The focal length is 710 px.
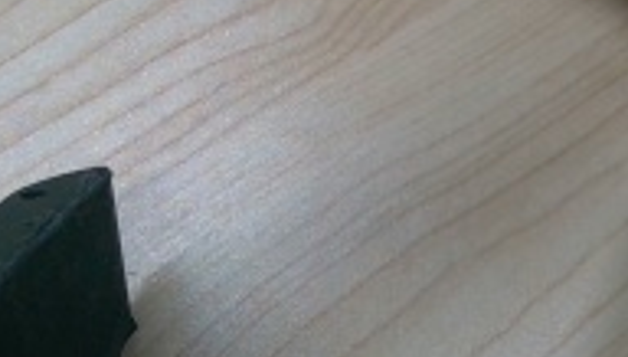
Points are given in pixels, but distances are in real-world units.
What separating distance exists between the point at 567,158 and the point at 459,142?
19mm

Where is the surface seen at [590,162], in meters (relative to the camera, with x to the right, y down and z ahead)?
(0.047, -0.003, 0.118)

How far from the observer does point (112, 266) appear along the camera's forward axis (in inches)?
3.66

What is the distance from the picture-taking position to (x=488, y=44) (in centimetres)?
12.9

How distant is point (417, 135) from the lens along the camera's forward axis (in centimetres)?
12.1

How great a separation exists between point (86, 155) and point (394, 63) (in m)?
0.06

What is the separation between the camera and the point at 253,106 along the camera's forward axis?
0.407 ft

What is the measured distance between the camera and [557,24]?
0.13 meters

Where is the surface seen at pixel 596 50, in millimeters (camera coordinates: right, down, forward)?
(52, -23, 128)

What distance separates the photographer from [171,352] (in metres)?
0.11

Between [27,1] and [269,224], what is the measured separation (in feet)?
0.20

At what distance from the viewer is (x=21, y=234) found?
78 millimetres

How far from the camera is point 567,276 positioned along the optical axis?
0.11 meters

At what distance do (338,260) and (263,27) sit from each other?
0.151 ft

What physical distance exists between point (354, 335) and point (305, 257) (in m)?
0.01

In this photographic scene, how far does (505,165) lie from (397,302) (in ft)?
0.10

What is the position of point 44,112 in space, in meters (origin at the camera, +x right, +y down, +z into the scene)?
(-0.045, -0.011, 0.124)

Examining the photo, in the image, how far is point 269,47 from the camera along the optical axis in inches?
5.08
